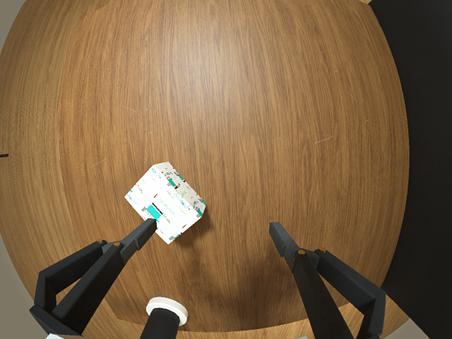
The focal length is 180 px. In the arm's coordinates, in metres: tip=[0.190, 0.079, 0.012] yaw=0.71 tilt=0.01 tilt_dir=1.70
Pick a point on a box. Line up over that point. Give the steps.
Box: pixel (166, 200)
Going straight down, the gripper lands at: (217, 195)
Error right in the image ≈ -0.059 m
Error up in the image ≈ 0.007 m, after correcting for the viewing angle (in raw pixels, the point is below the landing spot)
Image right, in the arm's axes = (cos(yaw), sin(yaw)) = (cos(0.71), sin(0.71)) = (0.758, 0.652)
Image up, in the arm's axes = (-sin(yaw), cos(yaw)) = (-0.652, 0.758)
Move = error right × image right + error up × image up = -0.059 × (0.758, 0.652) + 0.007 × (-0.652, 0.758) = (-0.049, -0.033) m
Goal = tip + move = (0.190, 0.079) + (-0.049, -0.033) = (0.141, 0.046) m
Distance to move = √((-0.049)² + (-0.033)²) = 0.059 m
Lined up before the move (within 0.02 m)? 0.059 ≥ 0.02, so no
